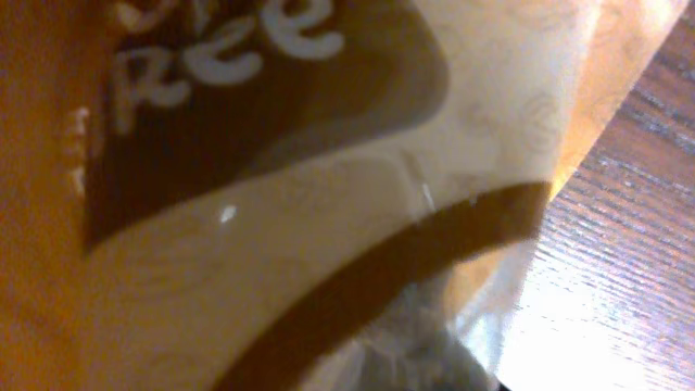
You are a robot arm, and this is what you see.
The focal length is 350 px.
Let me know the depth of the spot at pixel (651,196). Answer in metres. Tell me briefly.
Roughly 0.083 meters.
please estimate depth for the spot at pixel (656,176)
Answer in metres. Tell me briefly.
Its depth is about 0.081 meters.
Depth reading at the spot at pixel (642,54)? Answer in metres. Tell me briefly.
The spot at pixel (642,54) sits about 0.071 meters away.
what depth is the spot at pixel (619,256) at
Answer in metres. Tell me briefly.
0.090 meters.
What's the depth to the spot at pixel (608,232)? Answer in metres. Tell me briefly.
About 0.087 meters.
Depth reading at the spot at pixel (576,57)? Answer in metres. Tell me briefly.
Its depth is about 0.073 meters.
